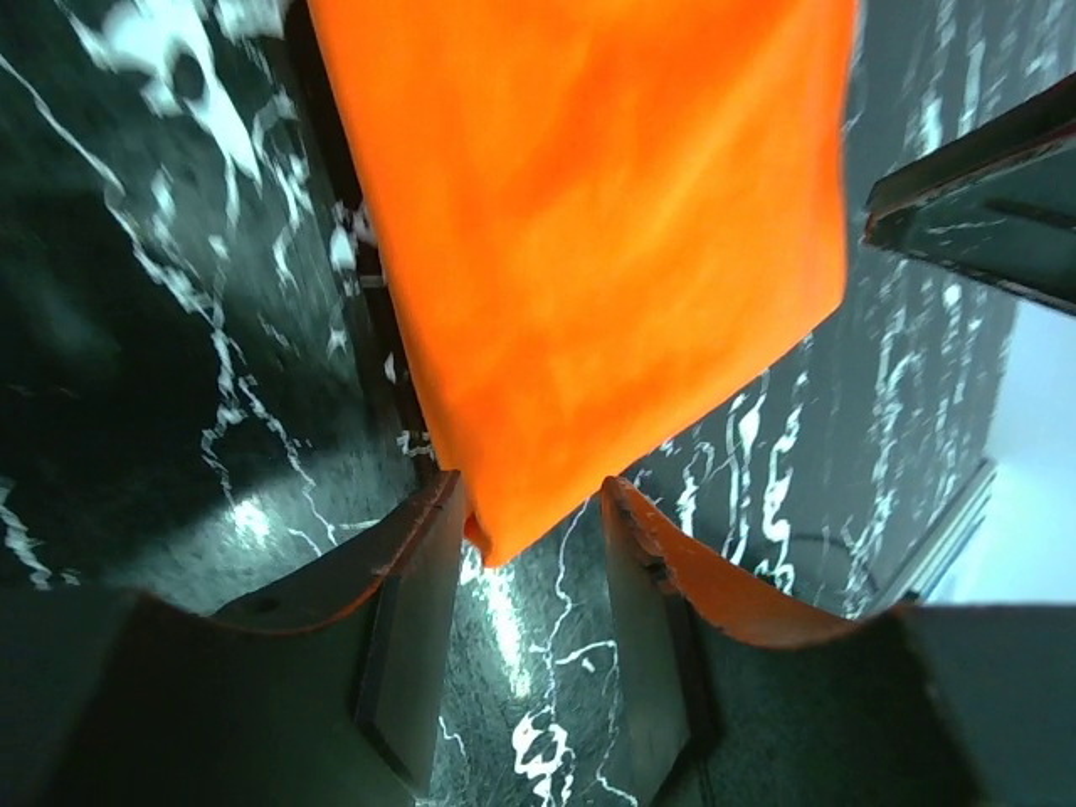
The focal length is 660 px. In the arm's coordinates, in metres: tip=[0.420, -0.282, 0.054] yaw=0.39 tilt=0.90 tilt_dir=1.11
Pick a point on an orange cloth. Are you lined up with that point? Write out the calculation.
Orange cloth: pixel (599, 177)
Going straight down, the gripper lands at: (481, 470)
Gap right in the image ≈ 0.036 m
Gap up in the image ≈ 0.069 m
Image right, in the arm's axes = (cos(yaw), sin(yaw)) = (cos(0.39), sin(0.39)) = (0.925, 0.380)
Image up, in the arm's axes = (-sin(yaw), cos(yaw)) = (-0.380, 0.925)
Move = gap right * image right + gap up * image up = 0.036 * (0.925, 0.380) + 0.069 * (-0.380, 0.925) = (0.007, 0.078) m
New position = tip + move = (0.420, -0.282) + (0.007, 0.078) = (0.427, -0.204) m
Length of the move = sqrt(0.007^2 + 0.078^2) = 0.078 m
Lined up (within 0.02 m)? 0.078 >= 0.02, so no
